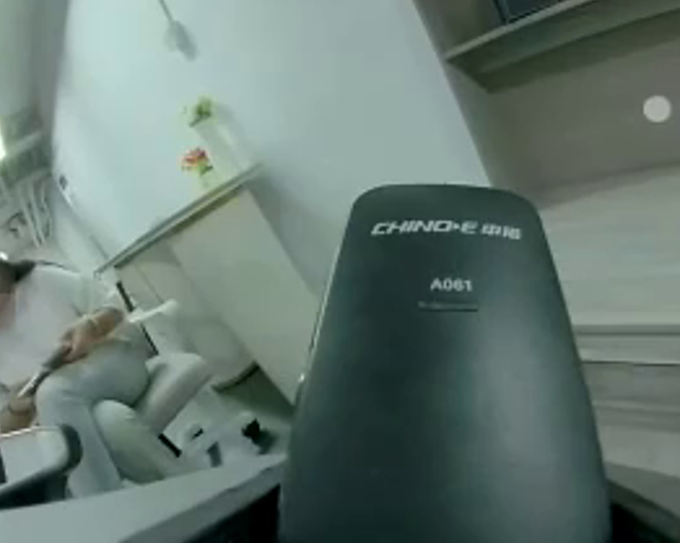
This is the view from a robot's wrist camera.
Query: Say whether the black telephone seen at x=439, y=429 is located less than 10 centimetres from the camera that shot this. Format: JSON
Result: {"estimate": true}
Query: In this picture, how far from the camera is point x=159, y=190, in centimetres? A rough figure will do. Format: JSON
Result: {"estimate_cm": 229}
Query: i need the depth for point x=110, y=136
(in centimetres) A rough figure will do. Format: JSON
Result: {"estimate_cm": 240}
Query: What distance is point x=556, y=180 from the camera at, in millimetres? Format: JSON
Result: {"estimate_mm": 744}
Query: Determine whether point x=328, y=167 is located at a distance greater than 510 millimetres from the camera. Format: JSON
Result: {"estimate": true}
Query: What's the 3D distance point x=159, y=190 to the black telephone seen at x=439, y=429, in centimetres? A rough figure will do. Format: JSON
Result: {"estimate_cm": 252}
